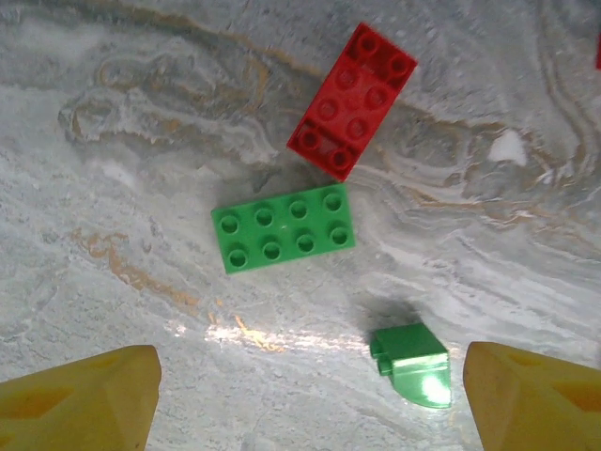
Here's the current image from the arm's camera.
measured fingertip distance to the green brick at (280,229)	0.088m
